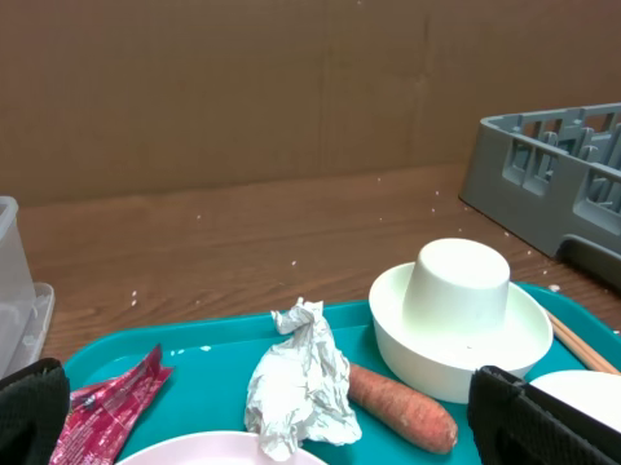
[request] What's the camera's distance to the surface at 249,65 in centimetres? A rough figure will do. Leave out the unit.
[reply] 54
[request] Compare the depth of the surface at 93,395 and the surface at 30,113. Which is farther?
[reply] surface at 30,113
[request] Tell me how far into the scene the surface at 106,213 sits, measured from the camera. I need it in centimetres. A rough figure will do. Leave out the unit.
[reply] 53
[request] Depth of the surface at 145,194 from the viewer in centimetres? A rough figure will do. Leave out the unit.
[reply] 58
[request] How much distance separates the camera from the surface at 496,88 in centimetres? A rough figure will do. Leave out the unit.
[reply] 65
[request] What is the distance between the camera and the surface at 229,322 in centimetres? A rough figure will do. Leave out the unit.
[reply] 33
